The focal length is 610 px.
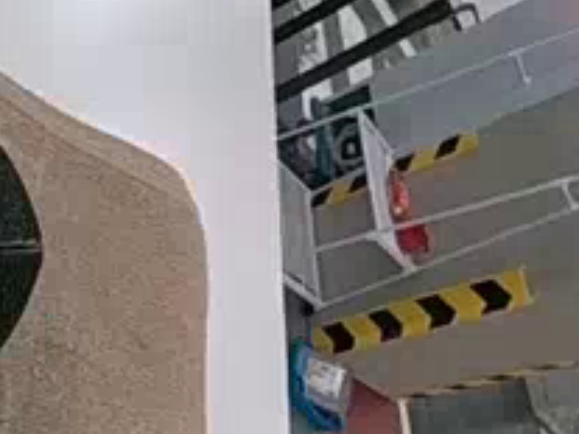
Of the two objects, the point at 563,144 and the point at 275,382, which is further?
the point at 563,144

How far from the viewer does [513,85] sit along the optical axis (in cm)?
236.4

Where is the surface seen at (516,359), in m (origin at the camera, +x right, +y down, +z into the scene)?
(0.908, 0.577, 2.490)

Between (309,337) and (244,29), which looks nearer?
(244,29)

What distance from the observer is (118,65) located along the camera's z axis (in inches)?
16.86

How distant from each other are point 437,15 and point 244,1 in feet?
5.577

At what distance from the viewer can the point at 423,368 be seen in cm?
253.9

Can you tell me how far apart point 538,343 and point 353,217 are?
853 mm

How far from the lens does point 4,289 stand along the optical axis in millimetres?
185

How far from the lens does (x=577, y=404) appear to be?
20.458 feet

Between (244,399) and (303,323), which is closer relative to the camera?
(244,399)

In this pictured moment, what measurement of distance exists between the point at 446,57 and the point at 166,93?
7.720 feet

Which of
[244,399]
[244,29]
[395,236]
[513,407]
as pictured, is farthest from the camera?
[513,407]

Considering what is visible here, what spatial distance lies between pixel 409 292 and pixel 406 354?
13.96 inches

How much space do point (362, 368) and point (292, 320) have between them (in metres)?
0.454

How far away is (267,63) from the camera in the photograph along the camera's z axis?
64.5 cm

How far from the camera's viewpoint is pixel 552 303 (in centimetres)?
210.0

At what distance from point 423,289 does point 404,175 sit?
1.698 feet

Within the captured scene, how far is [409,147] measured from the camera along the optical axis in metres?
2.510

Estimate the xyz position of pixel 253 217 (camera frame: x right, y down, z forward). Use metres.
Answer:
(-0.031, 0.000, 0.510)

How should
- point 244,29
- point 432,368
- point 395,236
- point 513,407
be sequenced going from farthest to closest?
point 513,407 > point 432,368 > point 395,236 > point 244,29

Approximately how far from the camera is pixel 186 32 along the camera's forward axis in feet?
1.734

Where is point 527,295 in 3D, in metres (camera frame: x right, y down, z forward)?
(0.771, 0.257, 2.028)
